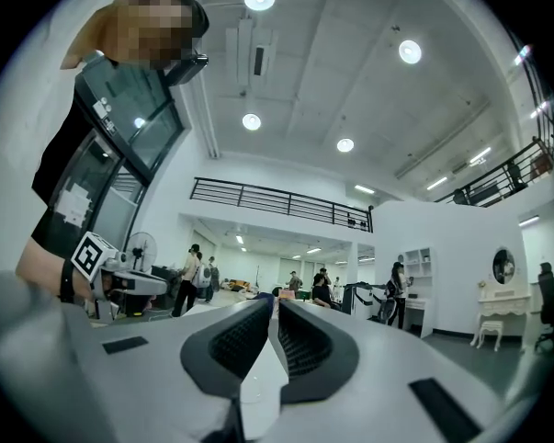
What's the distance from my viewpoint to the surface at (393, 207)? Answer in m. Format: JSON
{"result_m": 3.54}
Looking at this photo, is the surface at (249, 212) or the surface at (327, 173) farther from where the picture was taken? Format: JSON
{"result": "surface at (327, 173)"}
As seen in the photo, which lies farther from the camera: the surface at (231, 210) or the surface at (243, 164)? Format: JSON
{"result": "surface at (243, 164)"}
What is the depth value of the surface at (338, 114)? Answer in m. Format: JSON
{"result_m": 3.76}
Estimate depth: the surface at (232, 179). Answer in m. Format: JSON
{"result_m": 4.33}
